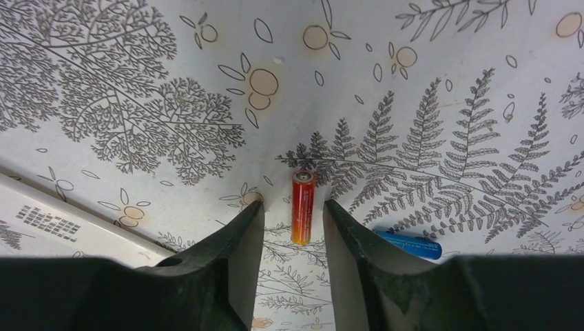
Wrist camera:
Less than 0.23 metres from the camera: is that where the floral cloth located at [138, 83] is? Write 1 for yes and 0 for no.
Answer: 1
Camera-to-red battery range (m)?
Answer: 0.144
